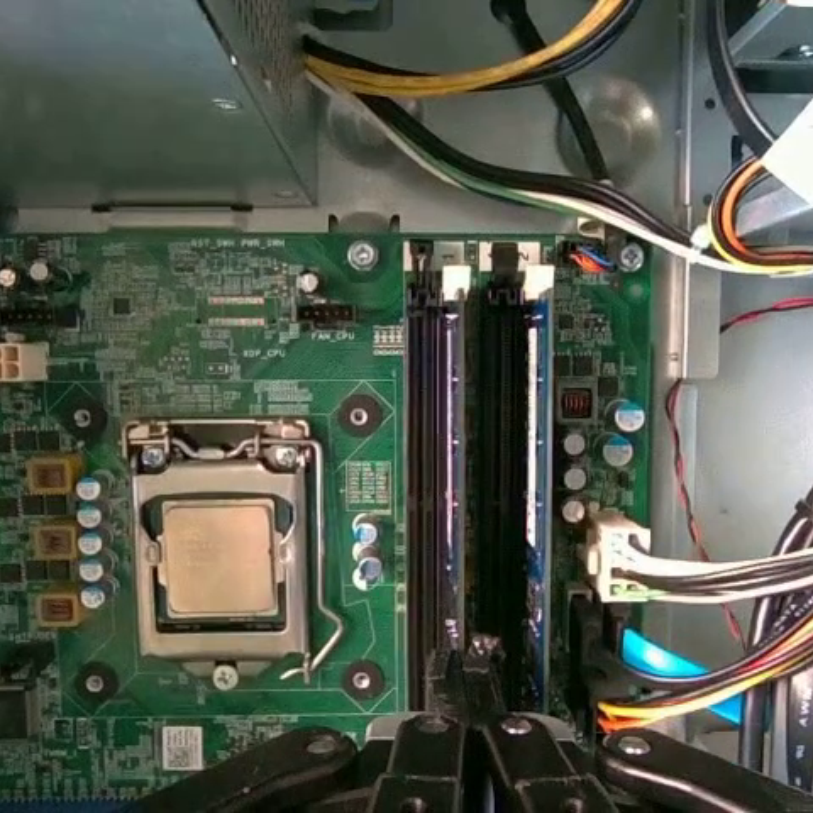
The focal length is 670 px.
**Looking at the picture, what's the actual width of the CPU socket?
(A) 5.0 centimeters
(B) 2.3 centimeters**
(A) 5.0 centimeters

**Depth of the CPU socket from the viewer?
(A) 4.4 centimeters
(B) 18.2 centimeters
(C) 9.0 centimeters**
(B) 18.2 centimeters

